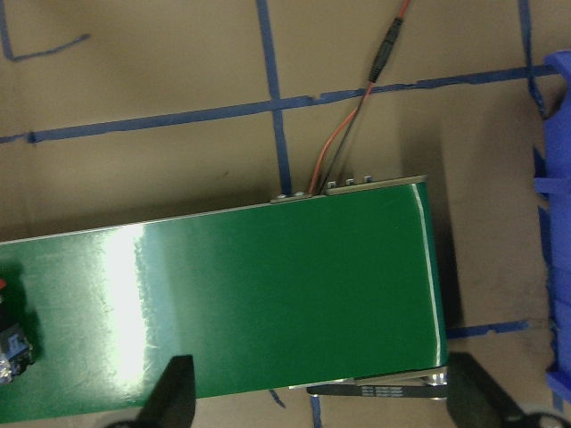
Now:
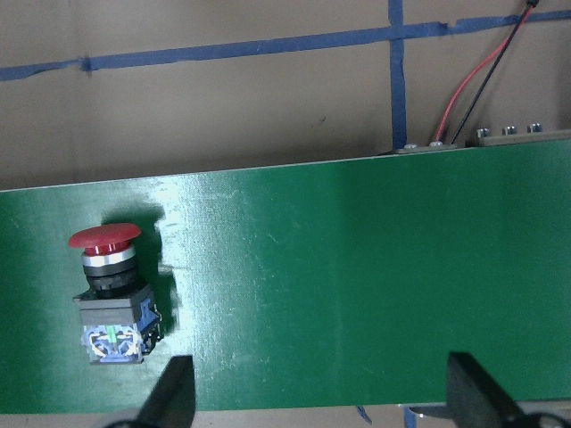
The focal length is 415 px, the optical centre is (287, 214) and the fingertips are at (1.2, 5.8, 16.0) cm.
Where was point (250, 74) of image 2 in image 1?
[165, 140]
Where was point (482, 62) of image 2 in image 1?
[341, 124]
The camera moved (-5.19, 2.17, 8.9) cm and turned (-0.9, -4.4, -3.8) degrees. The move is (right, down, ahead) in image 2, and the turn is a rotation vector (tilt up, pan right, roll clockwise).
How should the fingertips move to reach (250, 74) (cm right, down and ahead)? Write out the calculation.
Match in image 1: (165, 140)
Lens distortion: small
Corrected for the turn = (165, 140) rotated by (0.9, 4.4, 3.8) degrees = (204, 128)
Disparity in y = 128 - 74 = 54 px
Pixels from centre = 128 - 214 = -86 px
Depth = (focal length * move down - pixels from centre * move ahead) / disparity = (415 * 2.17 - (-86) * 8.9) / 54 = (900.55 - (-765.4)) / 54 = 1665.95 / 54 = 30.9 cm
Right of the camera = (x - centre x) * depth / focal length = (250 - 287) * 30.9 / 415 = -2.8 cm
Down from the camera = (y - centre y) * depth / focal length = (74 - 214) * 30.9 / 415 = -10.4 cm
From the fingertips = (right, down, depth) - fingertips = (-2.8, -10.4, 30.9) - (1.2, 5.8, 16.0) = (-4.0, -16.2, 14.9) cm
Is that point where the fingertips would close? no
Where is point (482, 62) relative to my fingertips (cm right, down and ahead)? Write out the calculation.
Match in image 1: (341, 124)
Lens distortion: small
Corrected for the turn = (341, 124) rotated by (0.9, 4.4, 3.8) degrees = (380, 121)
Disparity in x = 380 - 482 = -102 px
Pixels from centre = 380 - 287 = 93 px
Depth = (focal length * move right - pixels from centre * move ahead) / disparity = (415 * (-5.19) - 93 * 8.9) / (-102) = (-2153.85 - 827.7) / (-102) = -2981.55 / (-102) = 29.2 cm
Right of the camera = (x - centre x) * depth / focal length = (482 - 287) * 29.2 / 415 = 13.7 cm
Down from the camera = (y - centre y) * depth / focal length = (62 - 214) * 29.2 / 415 = -10.7 cm
From the fingertips = (right, down, depth) - fingertips = (13.7, -10.7, 29.2) - (1.2, 5.8, 16.0) = (12.5, -16.5, 13.2) cm
Is that point where the fingertips would close? no
